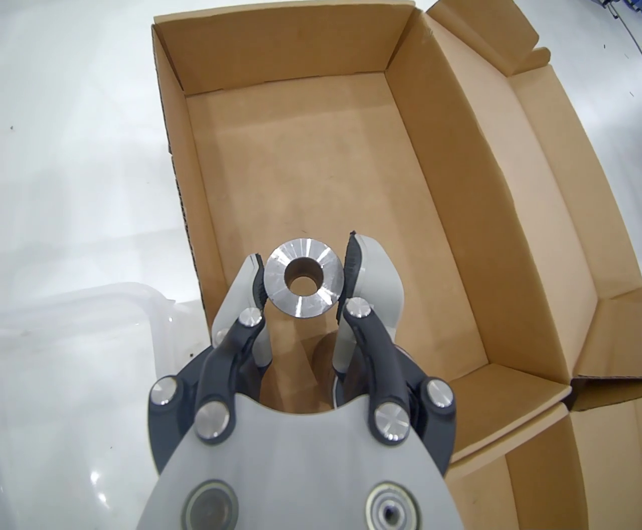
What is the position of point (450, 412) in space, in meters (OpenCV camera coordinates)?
(0.038, 0.044, 0.063)

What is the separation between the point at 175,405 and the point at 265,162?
0.191m

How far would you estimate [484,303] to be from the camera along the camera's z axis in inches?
7.82

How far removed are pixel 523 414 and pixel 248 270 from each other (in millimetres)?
187

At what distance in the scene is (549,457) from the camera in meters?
0.155

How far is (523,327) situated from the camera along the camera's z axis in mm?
170

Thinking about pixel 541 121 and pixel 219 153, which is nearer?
pixel 219 153

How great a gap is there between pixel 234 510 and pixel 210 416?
1.9 cm

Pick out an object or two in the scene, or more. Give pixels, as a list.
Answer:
- metal ring [303,284]

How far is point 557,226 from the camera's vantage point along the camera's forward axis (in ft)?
0.702

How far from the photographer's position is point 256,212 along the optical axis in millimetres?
202

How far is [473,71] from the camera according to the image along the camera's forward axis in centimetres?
20.6

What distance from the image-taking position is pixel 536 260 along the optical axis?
157 millimetres

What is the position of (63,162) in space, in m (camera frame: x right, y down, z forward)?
(-0.211, -0.076, 0.191)

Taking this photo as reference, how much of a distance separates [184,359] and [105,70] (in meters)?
0.274

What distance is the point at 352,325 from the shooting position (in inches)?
3.34

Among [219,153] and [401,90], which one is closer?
[219,153]

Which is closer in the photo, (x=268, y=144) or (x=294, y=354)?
(x=294, y=354)
